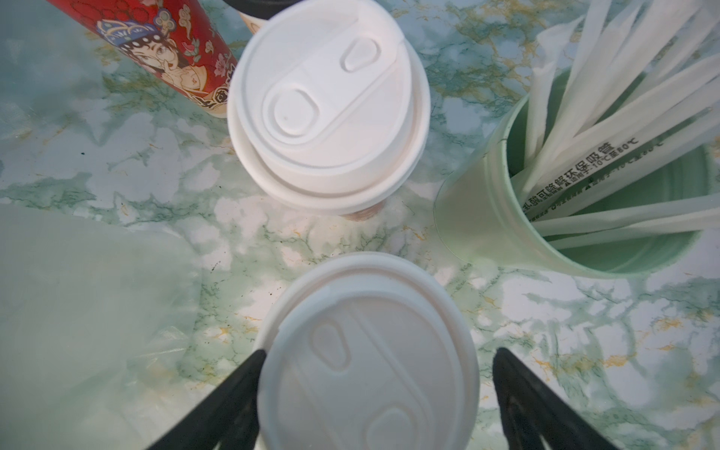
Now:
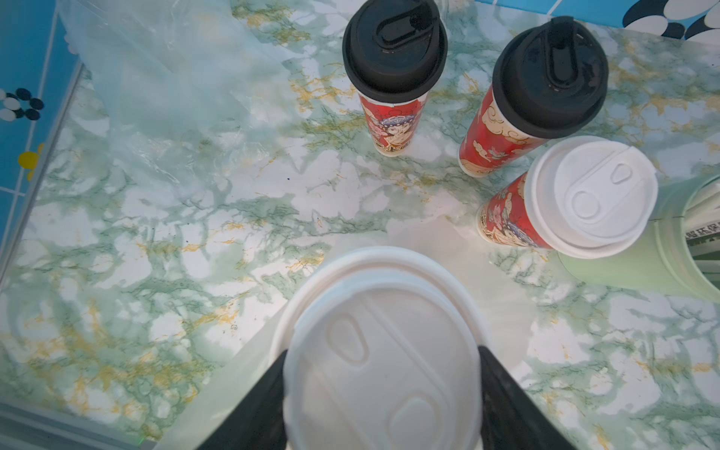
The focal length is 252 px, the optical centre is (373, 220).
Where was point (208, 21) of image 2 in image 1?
out of view
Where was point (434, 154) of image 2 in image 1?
hidden
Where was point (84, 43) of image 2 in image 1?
out of view
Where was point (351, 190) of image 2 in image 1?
[170, 164]
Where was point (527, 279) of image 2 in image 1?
hidden
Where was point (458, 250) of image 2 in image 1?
[308, 233]
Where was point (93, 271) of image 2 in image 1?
out of view
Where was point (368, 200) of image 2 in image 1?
[191, 176]
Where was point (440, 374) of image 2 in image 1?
moved
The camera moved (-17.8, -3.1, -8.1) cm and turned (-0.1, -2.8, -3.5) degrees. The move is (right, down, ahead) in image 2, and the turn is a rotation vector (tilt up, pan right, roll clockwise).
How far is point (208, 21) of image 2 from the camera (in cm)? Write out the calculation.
Match in image 1: out of view, so can't triangulate
Depth ≈ 41.3 cm
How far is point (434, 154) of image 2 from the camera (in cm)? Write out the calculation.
Match in image 1: hidden, so can't triangulate
Depth ≈ 37.7 cm
